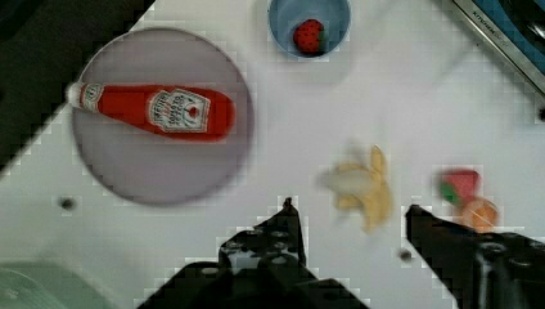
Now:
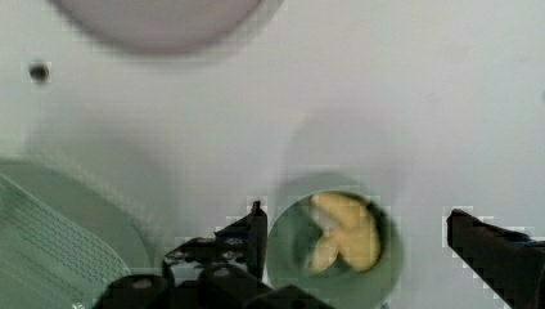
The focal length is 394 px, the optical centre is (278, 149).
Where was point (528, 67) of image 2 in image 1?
out of view
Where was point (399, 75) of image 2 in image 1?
out of view
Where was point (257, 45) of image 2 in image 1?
out of view
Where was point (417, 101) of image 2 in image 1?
out of view
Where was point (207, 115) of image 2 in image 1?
out of view
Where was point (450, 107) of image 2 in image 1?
out of view
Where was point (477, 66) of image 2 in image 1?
out of view
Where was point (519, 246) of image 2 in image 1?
on the gripper
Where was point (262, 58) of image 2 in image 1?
out of view
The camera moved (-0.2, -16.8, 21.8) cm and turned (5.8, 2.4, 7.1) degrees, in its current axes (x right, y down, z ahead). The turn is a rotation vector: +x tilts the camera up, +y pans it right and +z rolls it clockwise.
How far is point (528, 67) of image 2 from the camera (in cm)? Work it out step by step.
Match in image 1: out of view, so can't triangulate
Depth by eye ≈ 35.5 cm
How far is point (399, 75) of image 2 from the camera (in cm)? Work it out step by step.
Match in image 1: out of view, so can't triangulate
Depth by eye ≈ 36.1 cm
